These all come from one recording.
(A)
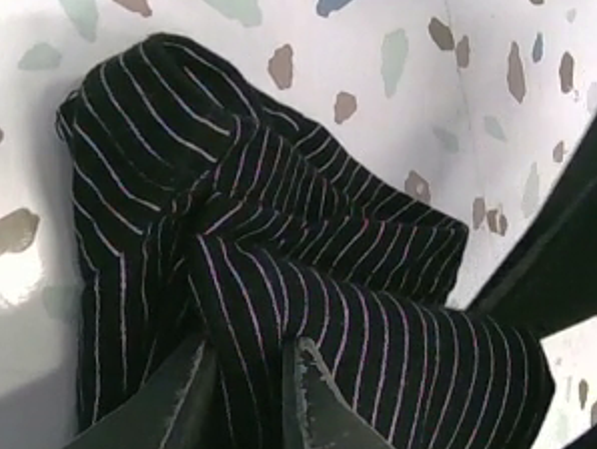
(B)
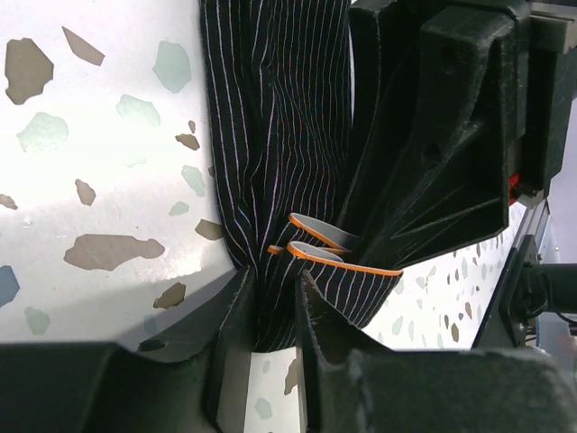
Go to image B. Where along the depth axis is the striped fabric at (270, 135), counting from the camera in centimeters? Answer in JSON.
{"answer_cm": 16.2}

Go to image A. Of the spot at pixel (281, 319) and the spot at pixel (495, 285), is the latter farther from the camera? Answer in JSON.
{"answer": true}

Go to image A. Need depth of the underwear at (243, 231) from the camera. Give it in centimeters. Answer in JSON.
{"answer_cm": 15.4}

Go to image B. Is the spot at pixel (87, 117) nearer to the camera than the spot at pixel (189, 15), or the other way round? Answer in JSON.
{"answer": "spot at pixel (87, 117)"}

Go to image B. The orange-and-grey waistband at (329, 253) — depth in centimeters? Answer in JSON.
{"answer_cm": 16.5}

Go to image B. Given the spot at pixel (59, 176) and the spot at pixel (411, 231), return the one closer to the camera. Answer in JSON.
{"answer": "spot at pixel (59, 176)"}

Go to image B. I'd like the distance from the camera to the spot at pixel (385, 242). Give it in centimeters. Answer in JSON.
{"answer_cm": 15.3}

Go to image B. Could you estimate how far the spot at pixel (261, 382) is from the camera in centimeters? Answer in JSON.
{"answer_cm": 15.5}

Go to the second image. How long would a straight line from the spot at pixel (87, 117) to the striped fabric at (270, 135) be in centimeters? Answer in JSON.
{"answer_cm": 7.5}

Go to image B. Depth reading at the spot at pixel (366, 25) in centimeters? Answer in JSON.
{"answer_cm": 13.4}

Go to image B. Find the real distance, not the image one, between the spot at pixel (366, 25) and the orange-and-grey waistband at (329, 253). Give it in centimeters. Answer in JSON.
{"answer_cm": 9.6}

